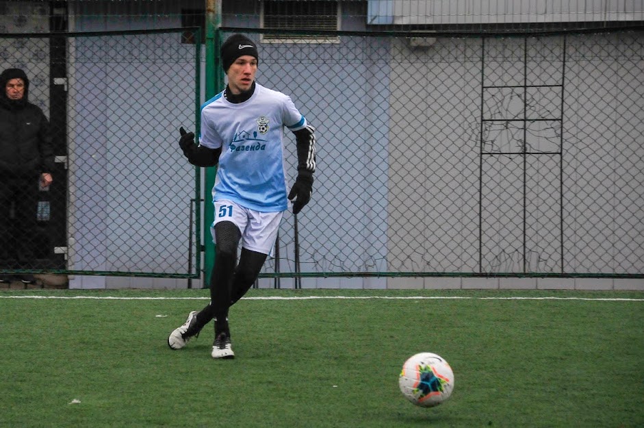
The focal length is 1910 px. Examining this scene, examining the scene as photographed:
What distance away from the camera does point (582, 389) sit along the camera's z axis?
29.7ft

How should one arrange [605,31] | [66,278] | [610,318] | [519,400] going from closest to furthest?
[519,400]
[610,318]
[605,31]
[66,278]

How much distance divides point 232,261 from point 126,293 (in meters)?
5.69

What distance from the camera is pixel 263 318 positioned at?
44.2 feet

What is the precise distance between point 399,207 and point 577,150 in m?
2.03

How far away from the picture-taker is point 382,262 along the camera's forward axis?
20484 millimetres

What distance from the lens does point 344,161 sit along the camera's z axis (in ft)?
66.9

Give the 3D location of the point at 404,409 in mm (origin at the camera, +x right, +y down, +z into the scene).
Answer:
(355, 839, 8203)

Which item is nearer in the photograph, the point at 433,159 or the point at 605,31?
the point at 605,31

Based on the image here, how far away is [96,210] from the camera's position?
20.5 m

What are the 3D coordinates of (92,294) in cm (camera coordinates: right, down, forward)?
(-191, 67, 1593)

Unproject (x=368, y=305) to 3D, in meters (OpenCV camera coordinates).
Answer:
(0.36, 0.70, 14.80)

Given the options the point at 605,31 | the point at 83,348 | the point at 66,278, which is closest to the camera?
the point at 83,348

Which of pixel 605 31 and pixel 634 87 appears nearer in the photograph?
pixel 605 31

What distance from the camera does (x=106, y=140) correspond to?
67.5 ft

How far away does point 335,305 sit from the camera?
14750 millimetres

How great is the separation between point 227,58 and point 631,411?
3.73 metres

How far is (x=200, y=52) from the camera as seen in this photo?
16.9 metres

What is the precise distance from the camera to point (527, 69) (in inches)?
805

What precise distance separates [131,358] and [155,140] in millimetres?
10145

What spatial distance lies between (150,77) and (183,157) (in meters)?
0.94

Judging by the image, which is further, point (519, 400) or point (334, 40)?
point (334, 40)

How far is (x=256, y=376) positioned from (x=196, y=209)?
7.30 metres
